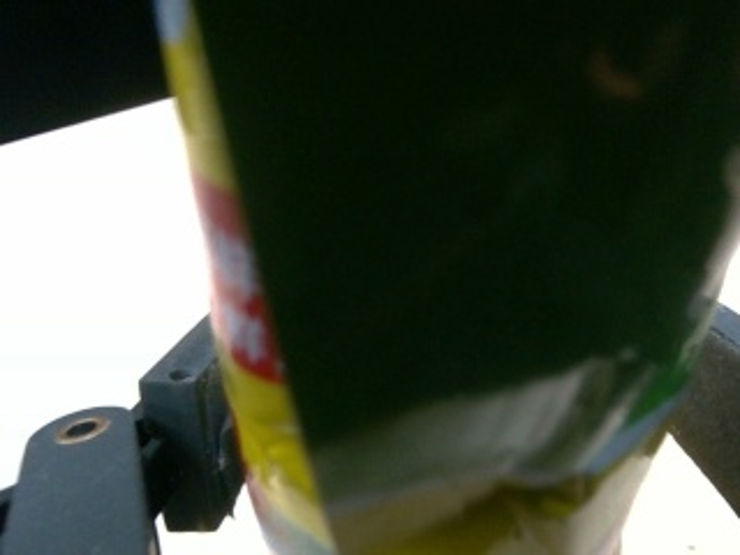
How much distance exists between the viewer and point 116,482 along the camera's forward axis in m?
0.057

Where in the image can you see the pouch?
(482, 253)

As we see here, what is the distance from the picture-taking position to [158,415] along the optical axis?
0.222ft

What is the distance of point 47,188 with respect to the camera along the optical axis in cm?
37.4

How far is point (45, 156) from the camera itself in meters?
0.429
